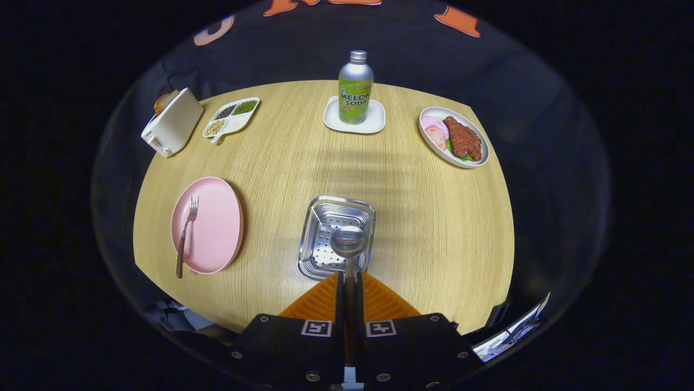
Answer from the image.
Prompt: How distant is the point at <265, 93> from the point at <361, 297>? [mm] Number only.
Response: 628

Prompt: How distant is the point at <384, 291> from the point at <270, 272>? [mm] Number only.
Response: 224

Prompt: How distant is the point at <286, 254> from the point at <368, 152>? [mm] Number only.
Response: 263

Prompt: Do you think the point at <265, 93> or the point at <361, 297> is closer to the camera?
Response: point at <361, 297>

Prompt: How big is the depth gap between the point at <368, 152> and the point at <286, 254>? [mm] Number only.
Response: 72

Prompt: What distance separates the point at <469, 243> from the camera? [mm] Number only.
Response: 280

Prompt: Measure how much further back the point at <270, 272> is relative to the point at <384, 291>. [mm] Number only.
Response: 147

